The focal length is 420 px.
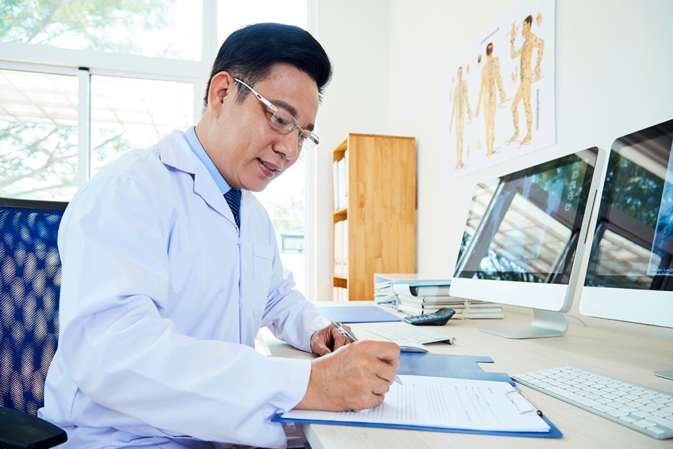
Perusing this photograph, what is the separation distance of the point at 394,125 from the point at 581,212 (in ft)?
7.33

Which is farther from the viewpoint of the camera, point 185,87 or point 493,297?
point 185,87

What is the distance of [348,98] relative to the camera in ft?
10.5

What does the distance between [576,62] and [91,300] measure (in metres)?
1.52

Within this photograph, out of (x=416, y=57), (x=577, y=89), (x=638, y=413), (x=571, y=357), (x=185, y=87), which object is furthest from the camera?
(x=185, y=87)

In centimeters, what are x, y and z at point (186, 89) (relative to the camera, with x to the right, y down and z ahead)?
(-117, -105, 329)

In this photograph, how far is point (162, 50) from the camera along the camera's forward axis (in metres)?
3.21

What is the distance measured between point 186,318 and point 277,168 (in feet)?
1.32

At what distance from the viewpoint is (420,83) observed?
264 centimetres

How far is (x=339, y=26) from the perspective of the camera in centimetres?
322

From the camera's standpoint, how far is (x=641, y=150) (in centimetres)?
86

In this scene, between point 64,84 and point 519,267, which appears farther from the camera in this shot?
point 64,84

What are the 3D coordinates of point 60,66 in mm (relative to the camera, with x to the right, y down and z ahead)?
(-1985, -1138, 3041)

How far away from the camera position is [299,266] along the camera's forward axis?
11.0 ft

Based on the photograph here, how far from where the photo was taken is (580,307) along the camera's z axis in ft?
2.92

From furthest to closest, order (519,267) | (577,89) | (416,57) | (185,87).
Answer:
(185,87), (416,57), (577,89), (519,267)

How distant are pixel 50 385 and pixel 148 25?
316 centimetres

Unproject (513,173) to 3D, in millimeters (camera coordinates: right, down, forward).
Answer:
(542, -155, 1295)

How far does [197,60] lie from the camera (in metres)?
3.28

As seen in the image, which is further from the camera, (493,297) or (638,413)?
(493,297)

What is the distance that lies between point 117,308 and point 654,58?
140cm

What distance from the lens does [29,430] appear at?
61 centimetres

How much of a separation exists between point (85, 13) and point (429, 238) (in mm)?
2926
